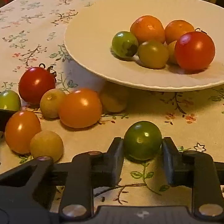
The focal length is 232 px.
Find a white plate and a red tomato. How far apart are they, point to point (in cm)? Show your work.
White plate: at (88, 27), depth ≈ 25.9 cm
Red tomato: at (194, 50), depth ≈ 20.0 cm
Difference in the image plane ≈ 11.6 cm
Depth difference = 25.9 - 20.0 = 5.9 cm
Straight-line distance = √(difference in the image plane² + depth difference²) = √(11.6² + 5.9²) = 13.0 cm
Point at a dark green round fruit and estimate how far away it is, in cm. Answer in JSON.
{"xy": [143, 140], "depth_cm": 13.7}
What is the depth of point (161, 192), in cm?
14.3
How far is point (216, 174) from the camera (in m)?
0.076
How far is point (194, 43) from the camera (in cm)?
20.1
